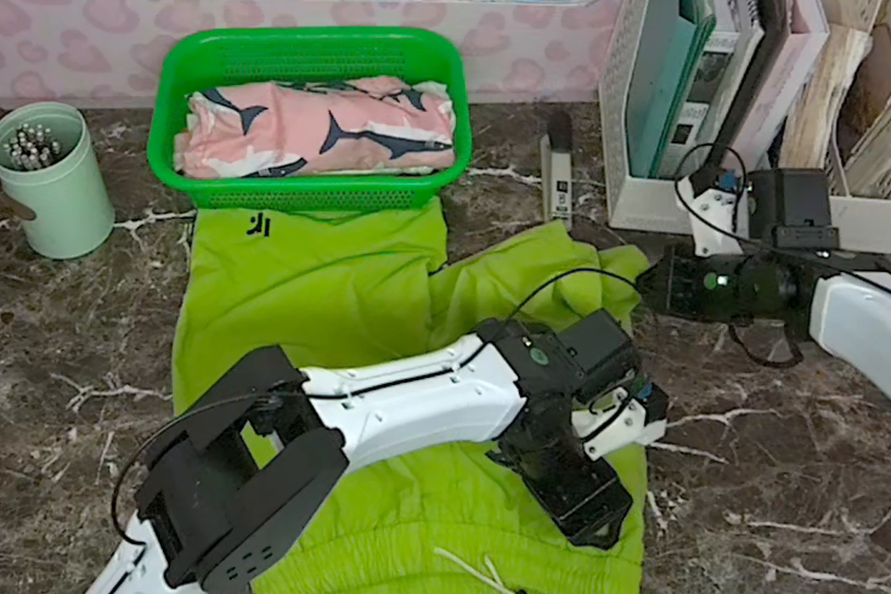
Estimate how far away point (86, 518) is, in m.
0.88
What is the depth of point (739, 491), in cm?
89.0
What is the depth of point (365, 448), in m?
0.55
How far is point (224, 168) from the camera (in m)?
1.02
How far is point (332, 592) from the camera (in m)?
0.82
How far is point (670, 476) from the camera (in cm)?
90.1
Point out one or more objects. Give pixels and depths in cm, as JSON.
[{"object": "pink shark print shorts", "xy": [365, 125], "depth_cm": 100.6}, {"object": "mint green cup", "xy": [46, 158], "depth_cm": 94.7}, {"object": "dark green folder", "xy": [677, 38], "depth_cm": 87.9}]
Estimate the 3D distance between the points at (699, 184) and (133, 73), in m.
0.73
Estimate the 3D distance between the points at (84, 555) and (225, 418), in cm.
41.3
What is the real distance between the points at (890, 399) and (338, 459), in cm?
35.9
